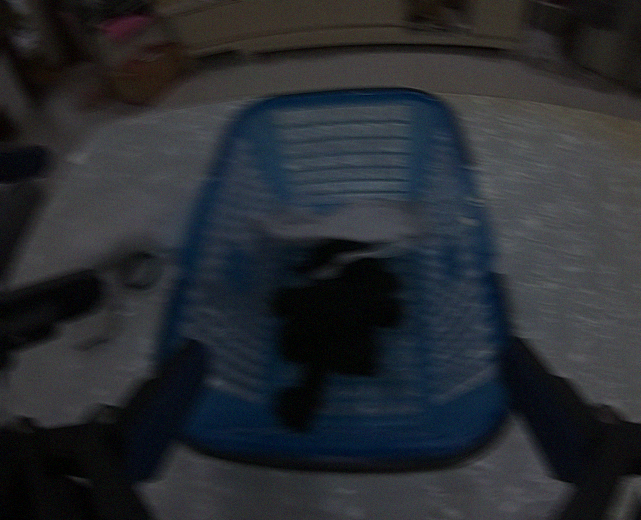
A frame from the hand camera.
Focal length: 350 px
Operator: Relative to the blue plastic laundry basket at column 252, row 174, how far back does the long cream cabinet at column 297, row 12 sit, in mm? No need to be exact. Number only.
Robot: 981
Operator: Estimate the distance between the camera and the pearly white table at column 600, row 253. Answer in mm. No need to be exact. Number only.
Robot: 287
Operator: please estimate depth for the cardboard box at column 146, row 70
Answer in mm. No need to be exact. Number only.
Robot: 1310
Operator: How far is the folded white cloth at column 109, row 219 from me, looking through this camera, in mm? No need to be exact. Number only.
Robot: 371
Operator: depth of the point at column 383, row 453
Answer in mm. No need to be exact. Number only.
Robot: 125
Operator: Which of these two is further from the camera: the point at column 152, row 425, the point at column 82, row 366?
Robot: point at column 82, row 366
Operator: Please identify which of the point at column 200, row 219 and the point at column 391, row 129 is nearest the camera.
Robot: point at column 200, row 219
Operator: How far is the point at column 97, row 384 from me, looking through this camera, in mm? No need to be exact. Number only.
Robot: 297
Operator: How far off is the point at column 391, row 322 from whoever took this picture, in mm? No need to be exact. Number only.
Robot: 240
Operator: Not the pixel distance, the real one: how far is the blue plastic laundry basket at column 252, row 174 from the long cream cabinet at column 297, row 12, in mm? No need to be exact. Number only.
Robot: 1438
